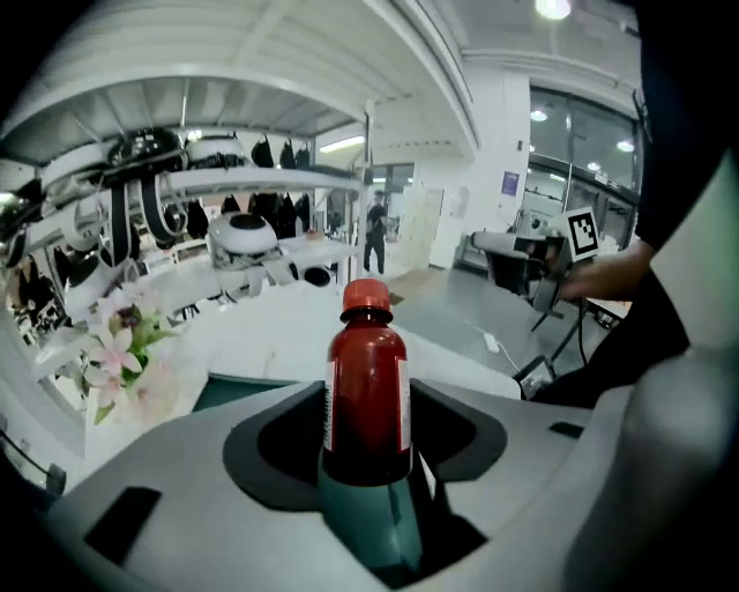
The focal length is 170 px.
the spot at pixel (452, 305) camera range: 208.3 centimeters
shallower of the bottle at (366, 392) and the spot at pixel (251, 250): the bottle at (366, 392)
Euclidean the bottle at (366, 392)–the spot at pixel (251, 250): 79.5 centimeters
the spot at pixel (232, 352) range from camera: 29.1 centimeters
